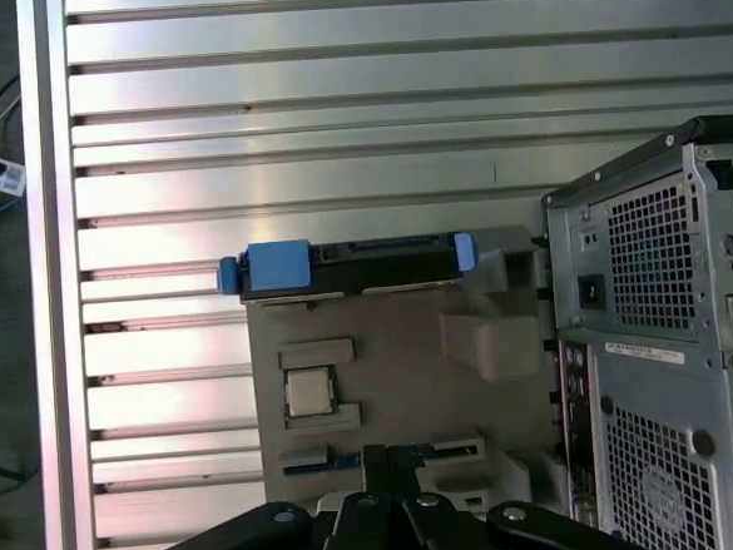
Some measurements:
* **the surface at (x=465, y=341) distance from lens:** 29.1 cm
* **the surface at (x=508, y=30) z distance from camera:** 39.3 cm
* **farther from lens, the surface at (x=457, y=152) or the surface at (x=16, y=157):** The surface at (x=16, y=157)
* **excess range of the surface at (x=21, y=545) relative to the surface at (x=216, y=444):** 78.3 cm
